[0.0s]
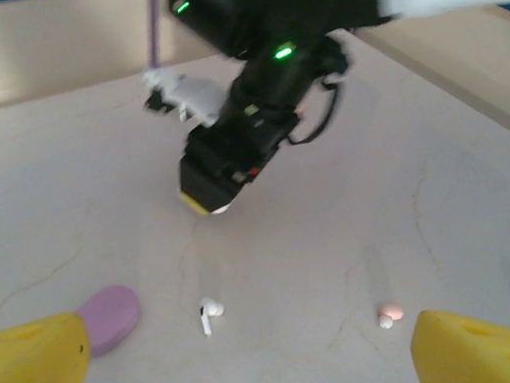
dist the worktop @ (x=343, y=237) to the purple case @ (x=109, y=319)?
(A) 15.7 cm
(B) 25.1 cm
(B)
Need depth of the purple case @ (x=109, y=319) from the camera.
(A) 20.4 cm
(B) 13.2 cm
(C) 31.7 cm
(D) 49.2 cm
(C)
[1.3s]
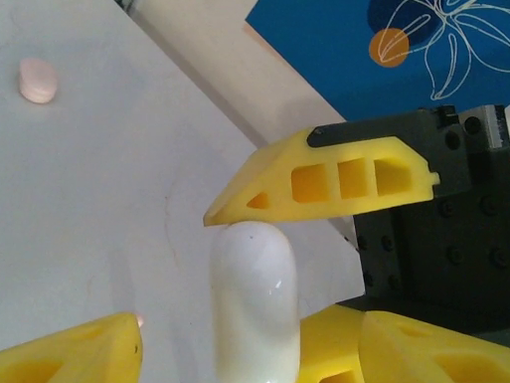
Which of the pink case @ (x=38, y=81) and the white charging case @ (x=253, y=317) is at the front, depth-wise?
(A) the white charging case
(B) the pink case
(A)
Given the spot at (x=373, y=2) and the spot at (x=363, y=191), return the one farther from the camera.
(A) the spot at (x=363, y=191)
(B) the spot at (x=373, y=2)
(B)
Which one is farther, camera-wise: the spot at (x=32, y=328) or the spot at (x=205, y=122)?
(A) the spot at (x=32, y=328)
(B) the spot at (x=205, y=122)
(B)
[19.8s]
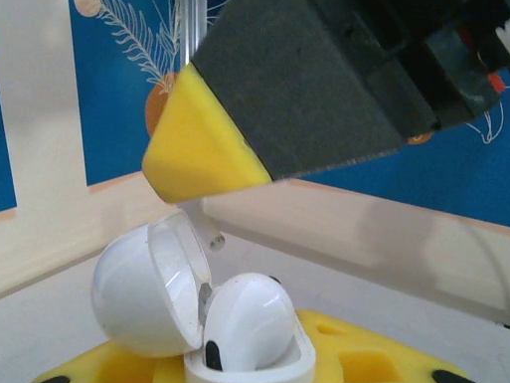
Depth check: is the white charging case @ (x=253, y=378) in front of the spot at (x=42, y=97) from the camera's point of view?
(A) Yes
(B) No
(A)
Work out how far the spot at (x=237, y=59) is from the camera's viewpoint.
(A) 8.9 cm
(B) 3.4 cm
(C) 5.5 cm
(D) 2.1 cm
(A)
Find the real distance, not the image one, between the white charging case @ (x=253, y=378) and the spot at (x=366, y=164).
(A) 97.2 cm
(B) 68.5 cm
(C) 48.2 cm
(B)
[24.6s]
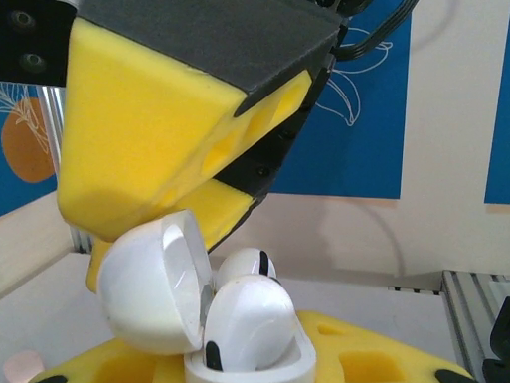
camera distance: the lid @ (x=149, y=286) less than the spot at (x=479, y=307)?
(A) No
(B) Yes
(B)
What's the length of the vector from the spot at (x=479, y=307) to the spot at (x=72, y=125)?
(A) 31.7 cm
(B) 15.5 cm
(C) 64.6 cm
(C)
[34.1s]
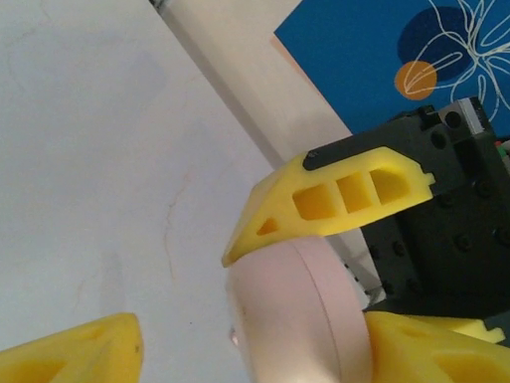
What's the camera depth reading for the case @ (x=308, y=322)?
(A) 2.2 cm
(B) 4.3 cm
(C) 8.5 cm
(C)
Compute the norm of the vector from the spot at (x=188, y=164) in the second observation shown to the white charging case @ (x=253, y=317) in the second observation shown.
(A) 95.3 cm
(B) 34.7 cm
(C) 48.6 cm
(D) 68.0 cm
(C)
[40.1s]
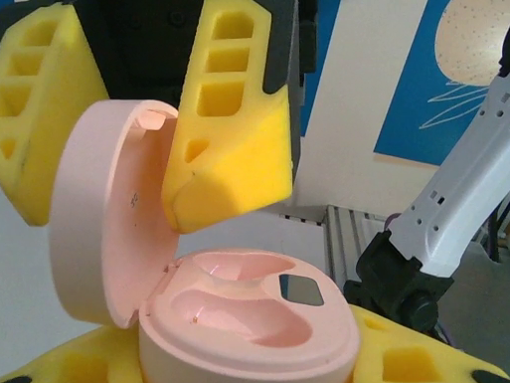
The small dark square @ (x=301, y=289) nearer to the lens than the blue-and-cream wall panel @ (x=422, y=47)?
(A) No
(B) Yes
(B)
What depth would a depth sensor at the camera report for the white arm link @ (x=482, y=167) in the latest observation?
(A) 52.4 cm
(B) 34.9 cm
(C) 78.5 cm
(B)
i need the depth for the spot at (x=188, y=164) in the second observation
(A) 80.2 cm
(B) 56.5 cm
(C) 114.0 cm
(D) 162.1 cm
(B)
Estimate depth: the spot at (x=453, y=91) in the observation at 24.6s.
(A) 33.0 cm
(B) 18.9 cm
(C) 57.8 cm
(C)
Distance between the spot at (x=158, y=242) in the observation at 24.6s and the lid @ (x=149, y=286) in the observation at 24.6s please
0.7 cm
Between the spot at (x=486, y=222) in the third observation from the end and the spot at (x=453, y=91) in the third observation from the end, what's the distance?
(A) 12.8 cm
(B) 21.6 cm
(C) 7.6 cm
(B)
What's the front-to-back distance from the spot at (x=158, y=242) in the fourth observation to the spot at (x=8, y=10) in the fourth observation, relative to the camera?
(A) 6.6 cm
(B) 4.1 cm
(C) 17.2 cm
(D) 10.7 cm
(A)
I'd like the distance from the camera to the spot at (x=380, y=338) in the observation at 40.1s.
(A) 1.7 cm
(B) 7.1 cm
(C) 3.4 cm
(B)
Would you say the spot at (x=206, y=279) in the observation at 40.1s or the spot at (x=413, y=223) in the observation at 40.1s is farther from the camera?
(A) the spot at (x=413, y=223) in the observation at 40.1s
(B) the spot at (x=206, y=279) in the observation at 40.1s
(A)
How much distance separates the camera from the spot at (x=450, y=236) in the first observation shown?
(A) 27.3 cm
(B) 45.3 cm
(B)
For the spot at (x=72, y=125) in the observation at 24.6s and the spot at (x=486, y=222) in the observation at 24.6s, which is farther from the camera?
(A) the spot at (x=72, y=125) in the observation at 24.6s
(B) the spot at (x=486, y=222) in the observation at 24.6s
(B)
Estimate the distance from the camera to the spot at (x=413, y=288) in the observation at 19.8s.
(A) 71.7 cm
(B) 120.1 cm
(A)
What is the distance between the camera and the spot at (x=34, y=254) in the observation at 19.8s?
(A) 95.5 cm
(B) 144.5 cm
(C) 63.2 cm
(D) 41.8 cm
(C)
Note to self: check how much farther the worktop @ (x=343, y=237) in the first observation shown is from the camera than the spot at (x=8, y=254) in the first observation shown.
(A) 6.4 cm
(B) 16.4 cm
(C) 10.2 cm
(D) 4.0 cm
(A)
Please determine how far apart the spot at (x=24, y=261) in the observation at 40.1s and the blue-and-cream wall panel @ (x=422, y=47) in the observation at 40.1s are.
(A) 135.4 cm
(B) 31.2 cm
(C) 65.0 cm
(C)
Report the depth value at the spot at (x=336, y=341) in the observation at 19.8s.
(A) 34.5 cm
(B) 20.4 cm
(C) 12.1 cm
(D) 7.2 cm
(D)
